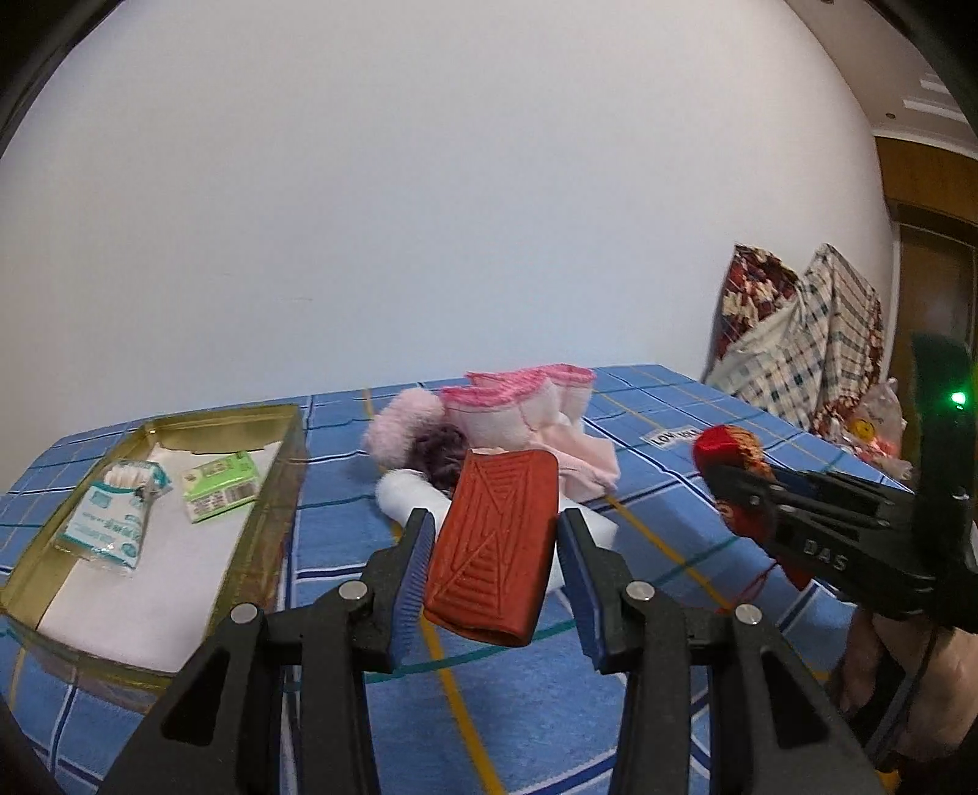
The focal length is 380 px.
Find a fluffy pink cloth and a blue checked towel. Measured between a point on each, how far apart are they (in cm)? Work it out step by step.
Fluffy pink cloth: at (415, 410), depth ≈ 27.1 cm
Blue checked towel: at (527, 721), depth ≈ 12.1 cm
Offset in the image plane ≈ 15.2 cm
Depth offset = 27.1 - 12.1 = 15.0 cm
Straight-line distance = sqrt(offset in the image plane^2 + depth offset^2) = sqrt(15.2^2 + 15.0^2) = 21.4 cm
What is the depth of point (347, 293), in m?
0.47
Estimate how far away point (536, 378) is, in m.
0.27
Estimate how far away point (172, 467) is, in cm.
27.0
